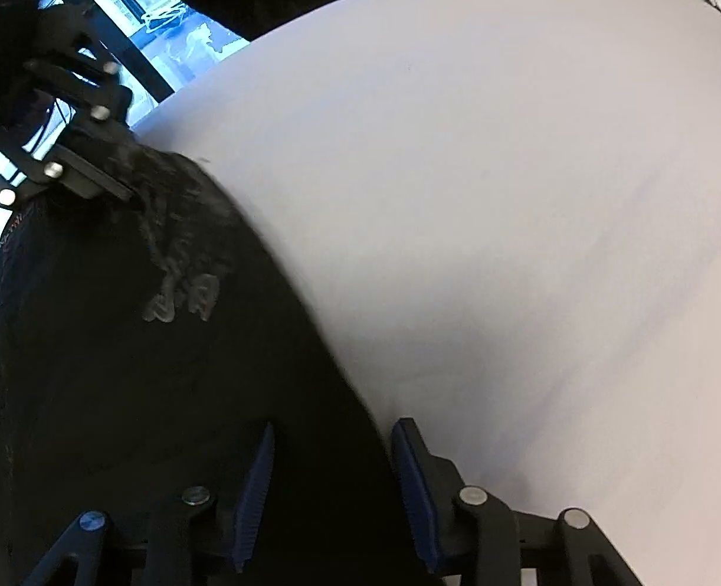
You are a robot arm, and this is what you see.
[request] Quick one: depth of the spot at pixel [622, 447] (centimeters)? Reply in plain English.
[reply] In this image, the depth of the spot at pixel [622, 447] is roughly 8.7 cm.
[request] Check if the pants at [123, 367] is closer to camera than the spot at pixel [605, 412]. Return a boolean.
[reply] False
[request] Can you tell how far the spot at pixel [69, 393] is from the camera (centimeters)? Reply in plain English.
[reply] The spot at pixel [69, 393] is at a depth of 12.8 cm.
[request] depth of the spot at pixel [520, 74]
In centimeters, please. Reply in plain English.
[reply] In camera coordinates, the spot at pixel [520, 74] has a depth of 15.0 cm.
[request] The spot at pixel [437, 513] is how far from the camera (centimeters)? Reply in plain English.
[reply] The camera sees the spot at pixel [437, 513] at a depth of 6.5 cm.
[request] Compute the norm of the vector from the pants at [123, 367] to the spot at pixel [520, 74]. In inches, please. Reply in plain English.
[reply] Measured in 3D, the distance from the pants at [123, 367] to the spot at pixel [520, 74] is 9.2 in.
